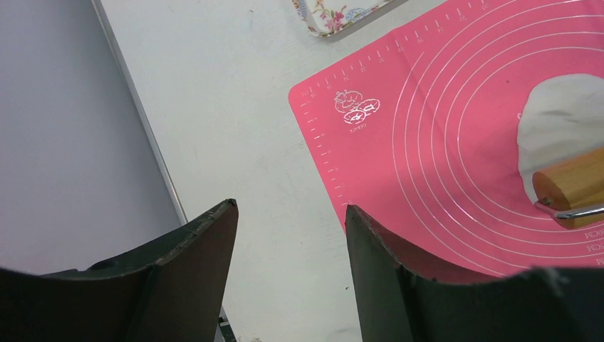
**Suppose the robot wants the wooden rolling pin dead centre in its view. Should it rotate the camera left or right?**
right

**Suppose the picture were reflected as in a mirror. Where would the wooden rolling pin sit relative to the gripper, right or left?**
left

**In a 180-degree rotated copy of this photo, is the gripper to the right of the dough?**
yes

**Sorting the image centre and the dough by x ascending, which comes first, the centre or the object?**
the centre

